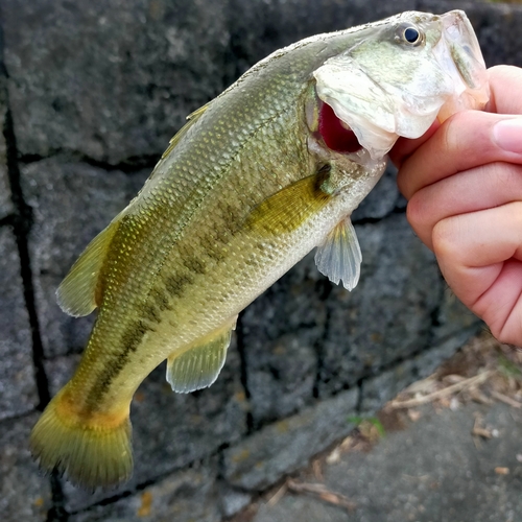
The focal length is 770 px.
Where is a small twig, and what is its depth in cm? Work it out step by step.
Pixel: (441, 392)
Opposite edges: (387, 407), (492, 374)
Size in the image = sqrt((492 - 387)^2 + (407 - 374)^2) = 110 px
True size ≈ 12.0 cm
Depth = focal length * true size / size in the image = 770 * 12.0 / 110 = 84.0 cm
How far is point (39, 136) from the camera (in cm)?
50.3
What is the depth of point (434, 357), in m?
0.838
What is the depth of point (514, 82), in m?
0.424
